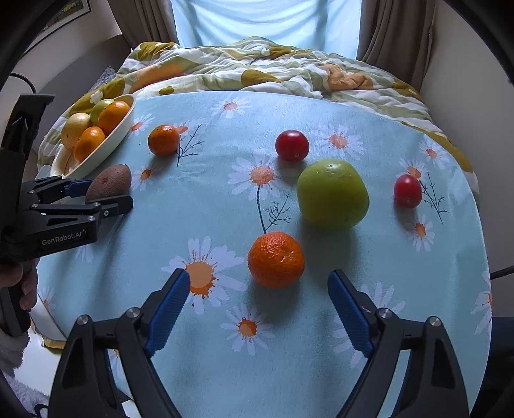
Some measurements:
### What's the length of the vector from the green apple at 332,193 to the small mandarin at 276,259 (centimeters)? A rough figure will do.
distance from the green apple at 332,193 to the small mandarin at 276,259 is roughly 5 centimetres

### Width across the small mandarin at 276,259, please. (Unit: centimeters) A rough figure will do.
The small mandarin at 276,259 measures 3 centimetres across.

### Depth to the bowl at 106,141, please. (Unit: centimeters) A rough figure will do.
The depth of the bowl at 106,141 is 18 centimetres.

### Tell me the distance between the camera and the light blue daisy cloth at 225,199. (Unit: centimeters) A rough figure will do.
The photo places the light blue daisy cloth at 225,199 at a depth of 17 centimetres.

